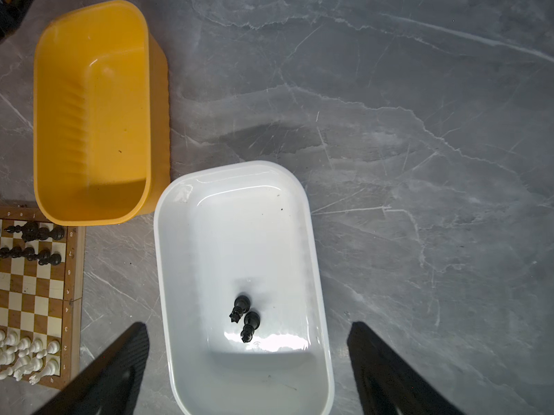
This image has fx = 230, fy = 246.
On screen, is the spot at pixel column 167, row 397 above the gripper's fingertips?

No.

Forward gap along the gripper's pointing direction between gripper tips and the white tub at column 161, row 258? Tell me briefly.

About 134 mm.

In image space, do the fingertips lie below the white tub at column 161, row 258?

Yes.

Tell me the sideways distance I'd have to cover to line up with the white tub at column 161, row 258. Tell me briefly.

89 mm left, approximately.

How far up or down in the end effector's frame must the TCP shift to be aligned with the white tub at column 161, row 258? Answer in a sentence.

You'd move 76 mm down.

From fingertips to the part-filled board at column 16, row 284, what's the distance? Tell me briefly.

Close to 442 mm.

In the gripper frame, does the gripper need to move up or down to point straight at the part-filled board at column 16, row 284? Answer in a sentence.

The gripper should go down.

